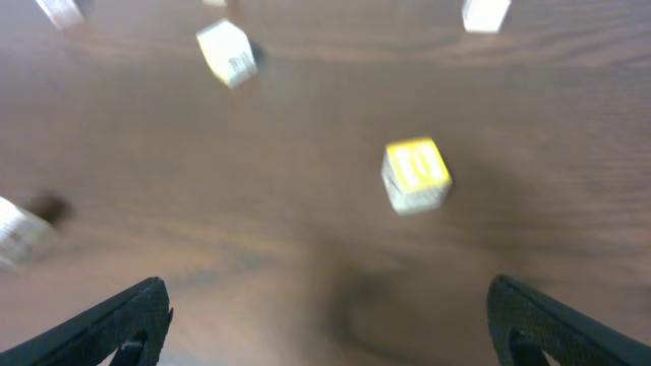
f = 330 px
The spot at pixel (x=542, y=285) and the spot at pixel (x=366, y=16) differ in depth, and the closer of them is the spot at pixel (x=542, y=285).
The spot at pixel (x=142, y=70) and the spot at pixel (x=59, y=171) differ in depth, and the closer of them is the spot at pixel (x=59, y=171).
The spot at pixel (x=233, y=129) and the spot at pixel (x=446, y=223) differ in depth, and the closer of them is the spot at pixel (x=446, y=223).
